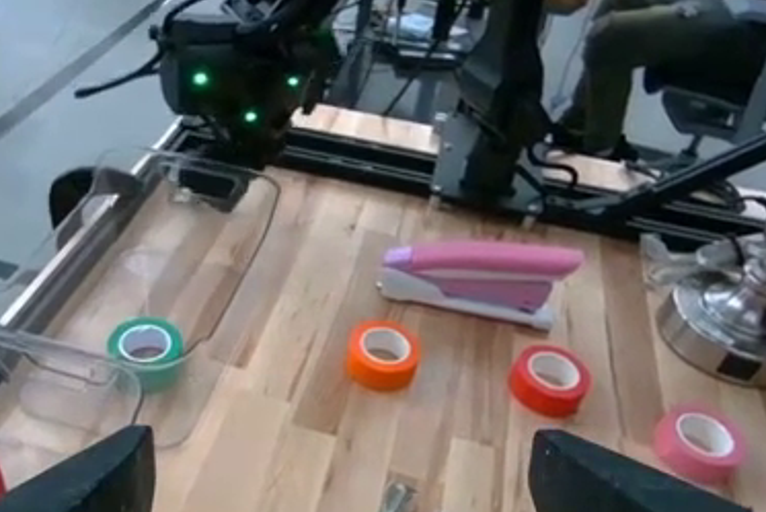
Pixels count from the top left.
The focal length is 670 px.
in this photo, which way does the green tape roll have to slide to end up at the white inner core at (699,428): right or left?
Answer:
right
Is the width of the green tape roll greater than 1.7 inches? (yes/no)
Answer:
yes
